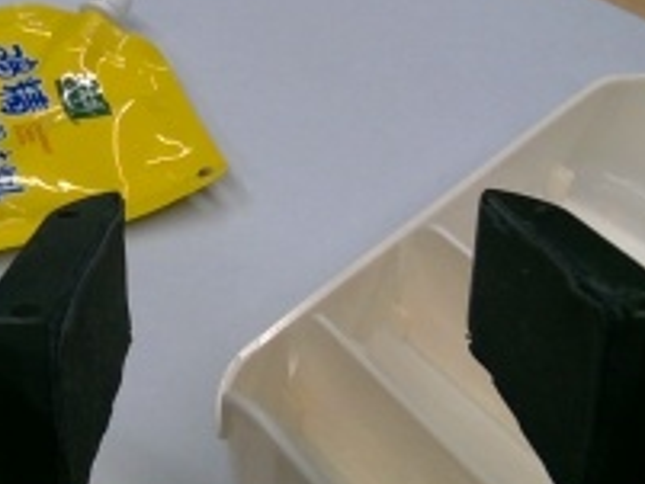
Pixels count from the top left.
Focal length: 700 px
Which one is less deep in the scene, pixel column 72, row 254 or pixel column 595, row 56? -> pixel column 72, row 254
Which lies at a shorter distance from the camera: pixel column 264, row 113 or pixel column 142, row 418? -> pixel column 142, row 418
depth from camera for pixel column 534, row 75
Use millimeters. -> 364 millimeters
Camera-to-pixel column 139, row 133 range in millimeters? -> 292 millimeters
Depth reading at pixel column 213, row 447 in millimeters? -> 225 millimeters
